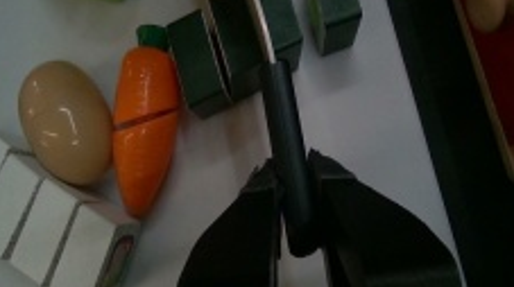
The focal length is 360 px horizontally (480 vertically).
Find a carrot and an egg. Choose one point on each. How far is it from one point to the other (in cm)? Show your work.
Carrot: pixel (148, 102), depth ≈ 20.1 cm
Egg: pixel (66, 120), depth ≈ 19.5 cm
Offset across the image ≈ 4.4 cm
Depth offset = 20.1 - 19.5 = 0.6 cm
Distance = sqrt(offset across the image^2 + depth offset^2) = sqrt(4.4^2 + 0.6^2) = 4.4 cm
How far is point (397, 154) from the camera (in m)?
0.221
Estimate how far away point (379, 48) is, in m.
0.233
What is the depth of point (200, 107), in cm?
20.3
